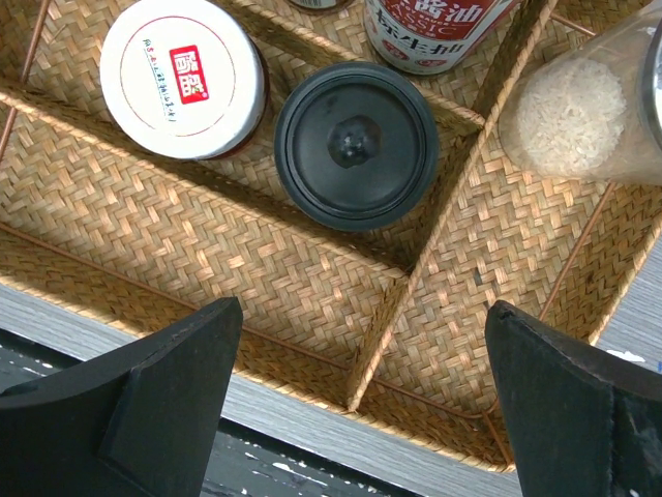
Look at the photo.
The estimated depth of the red-and-white labelled bottle at (432, 25) from the camera is 16 cm.
Along the optical axis, the white-lidded jar at (183, 78) is offset behind the black-lidded jar at (356, 143) by 5 cm.
Looking through the camera, the wicker tray at (452, 352) is about 29 cm away.
The estimated distance from the white-lidded jar at (183, 78) to the wicker tray at (452, 352) is 22 cm.
